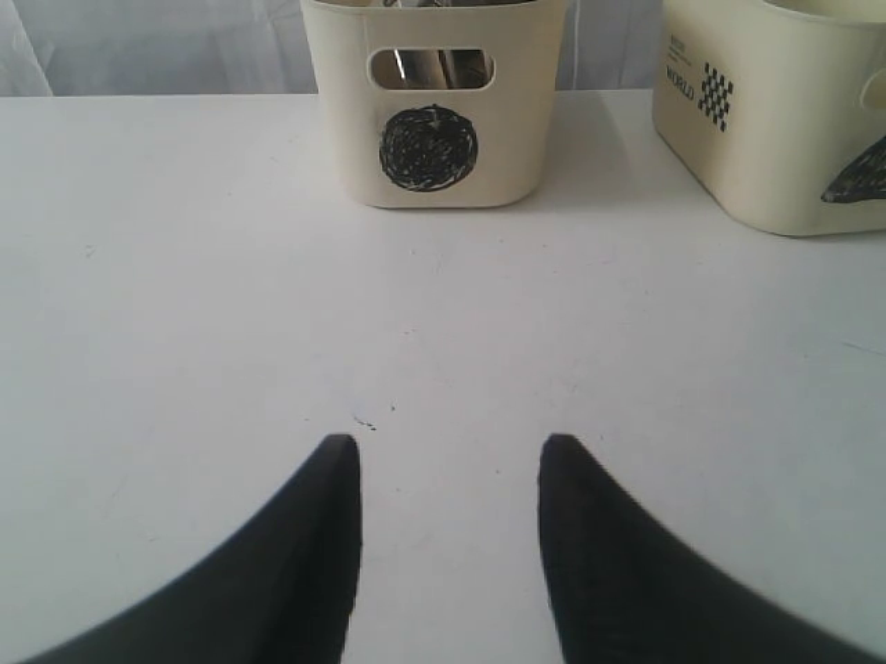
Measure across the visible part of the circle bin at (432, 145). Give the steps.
Real span ≈ 15.5 cm
Opposite edges: (323, 103), (553, 103)
Apparent span = 553 − 323 = 230 px
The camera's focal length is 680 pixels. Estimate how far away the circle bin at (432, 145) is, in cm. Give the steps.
Distance from the camera = focal length × real span / apparent span = 680 × 15.5 / 230 = 45.8 cm
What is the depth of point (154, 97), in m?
0.69
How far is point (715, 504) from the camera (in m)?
0.29
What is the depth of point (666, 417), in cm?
33.3
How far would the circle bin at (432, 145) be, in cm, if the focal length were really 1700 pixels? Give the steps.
Distance from the camera = focal length × real span / apparent span = 1700 × 15.5 / 230 = 114.6 cm
